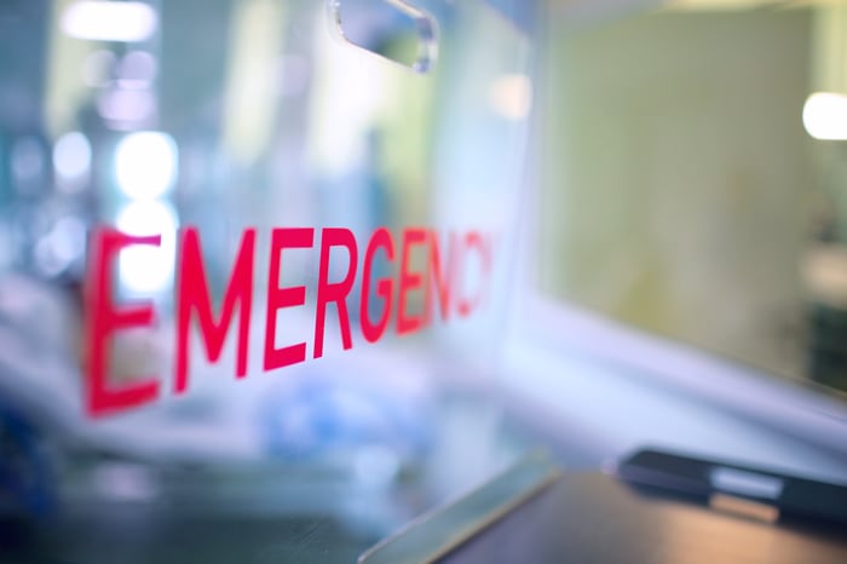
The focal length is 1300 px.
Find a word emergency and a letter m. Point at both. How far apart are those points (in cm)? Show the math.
Word emergency: pixel (194, 297), depth ≈ 69.4 cm
Letter m: pixel (203, 304), depth ≈ 70.0 cm
Offset across the image ≈ 0.6 cm
Depth offset = 70.0 - 69.4 = 0.6 cm
Total distance = sqrt(offset across the image^2 + depth offset^2) = sqrt(0.6^2 + 0.6^2) = 0.8 cm
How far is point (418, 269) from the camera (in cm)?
88.3
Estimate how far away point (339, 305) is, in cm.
76.9
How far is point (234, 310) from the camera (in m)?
0.722
